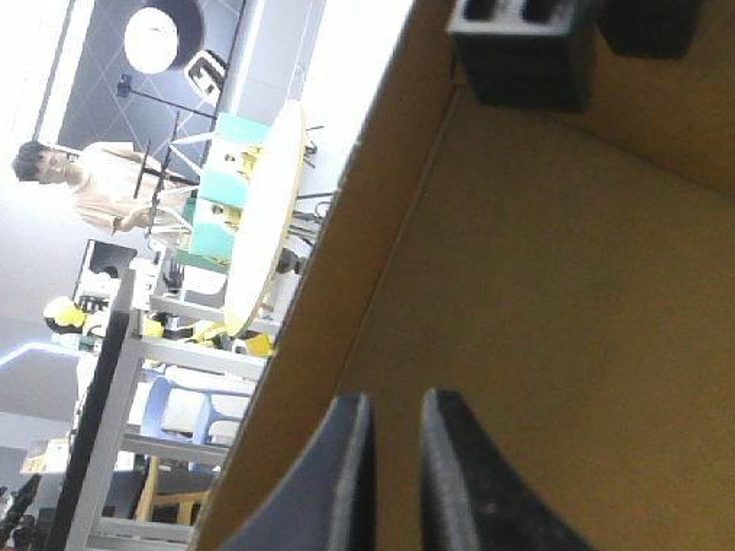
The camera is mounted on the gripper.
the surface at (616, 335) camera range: 0.256 m
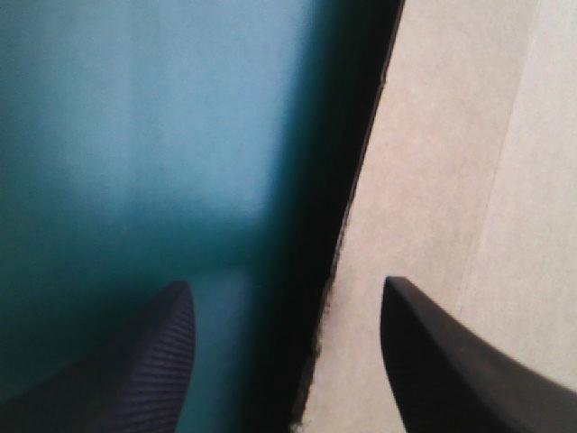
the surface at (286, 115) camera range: 0.146 m
